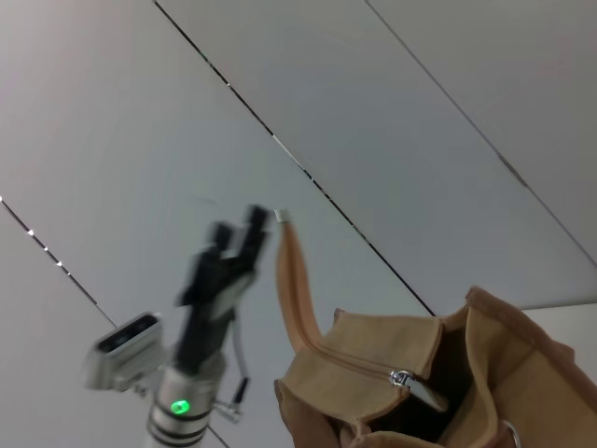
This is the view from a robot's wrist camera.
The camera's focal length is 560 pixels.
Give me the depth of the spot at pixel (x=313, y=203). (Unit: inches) About 38.5 inches.
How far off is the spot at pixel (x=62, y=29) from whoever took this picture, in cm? Roughly 89.3 centimeters.
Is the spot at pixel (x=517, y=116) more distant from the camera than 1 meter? no
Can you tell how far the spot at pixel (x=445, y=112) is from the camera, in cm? I'd estimate 74.3 centimeters.
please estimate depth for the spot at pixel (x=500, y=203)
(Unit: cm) Looks like 76.5 centimeters.
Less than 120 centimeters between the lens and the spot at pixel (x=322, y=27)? yes
